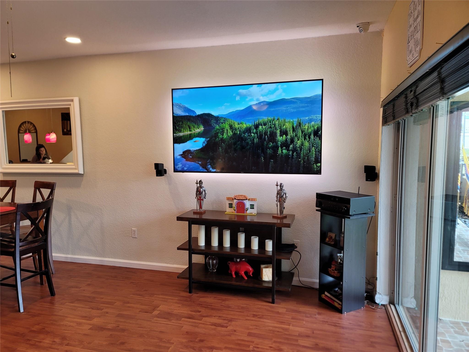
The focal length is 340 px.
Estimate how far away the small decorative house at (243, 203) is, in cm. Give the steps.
Edge pixels: (226, 204), (256, 205)
Actual size ≈ 32.7 cm
Size in pixels = √((256 − 226)² + (205 − 204)²) = 30 px
Depth = focal length × actual size ÷ size in pixels = 340 × 32.7 ÷ 30 = 370.6 cm
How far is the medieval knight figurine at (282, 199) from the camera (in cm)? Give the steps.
Edge pixels: (281, 182), (281, 216)
Actual size ≈ 34.7 cm
Size in pixels = 216 − 182 = 34 px
Depth = focal length × actual size ÷ size in pixels = 340 × 34.7 ÷ 34 = 347.0 cm
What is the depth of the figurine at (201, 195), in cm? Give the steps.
Edge pixels: (201, 179), (201, 210)
Actual size ≈ 34.0 cm
Size in pixels = 210 − 179 = 31 px
Depth = focal length × actual size ÷ size in pixels = 340 × 34.0 ÷ 31 = 372.9 cm
